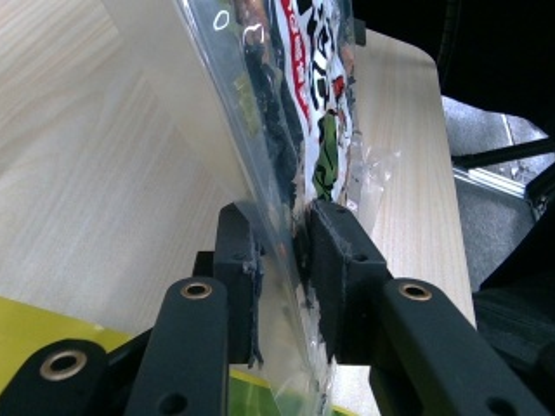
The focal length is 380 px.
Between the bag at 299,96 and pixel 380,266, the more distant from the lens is the bag at 299,96.
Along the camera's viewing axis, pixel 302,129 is 0.100 m out.
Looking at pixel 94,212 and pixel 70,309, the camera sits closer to pixel 70,309.
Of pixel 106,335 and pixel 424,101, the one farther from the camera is pixel 424,101.
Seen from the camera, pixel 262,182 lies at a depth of 0.086 m.
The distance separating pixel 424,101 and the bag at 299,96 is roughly 0.250 m.
